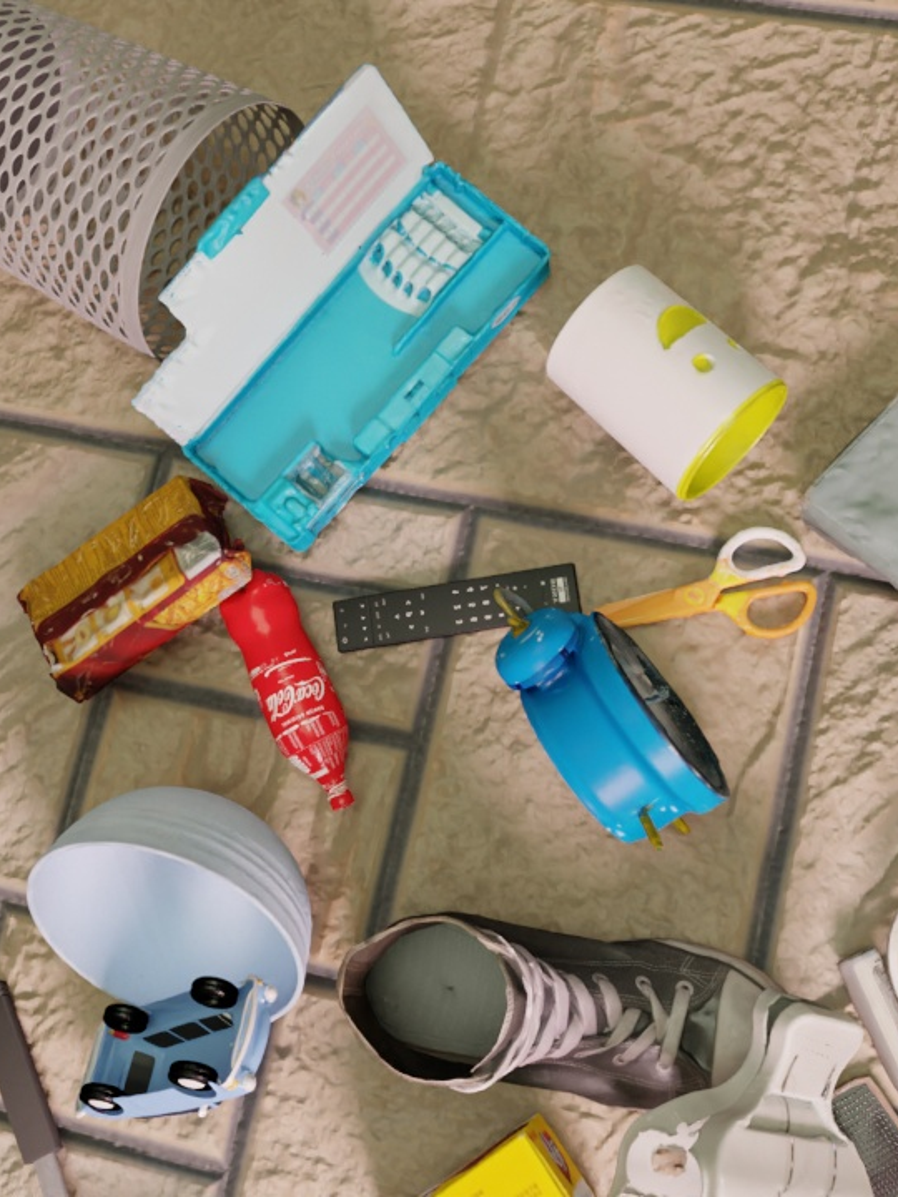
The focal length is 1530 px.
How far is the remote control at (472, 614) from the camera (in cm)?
86.1
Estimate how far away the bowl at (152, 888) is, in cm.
80.3
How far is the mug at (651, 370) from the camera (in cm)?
83.0
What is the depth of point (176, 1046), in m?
0.755
